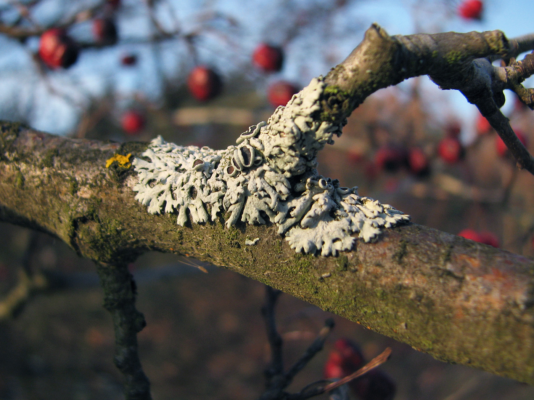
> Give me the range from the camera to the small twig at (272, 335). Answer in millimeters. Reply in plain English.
Somewhere near 124 mm.
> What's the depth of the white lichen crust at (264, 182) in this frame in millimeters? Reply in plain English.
I'd estimate 80 mm.
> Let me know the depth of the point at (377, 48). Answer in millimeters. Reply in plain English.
The point at (377, 48) sits about 70 mm away.
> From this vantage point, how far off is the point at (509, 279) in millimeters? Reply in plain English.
Depth: 68 mm.
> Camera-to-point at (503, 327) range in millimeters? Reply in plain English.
Approximately 67 mm.
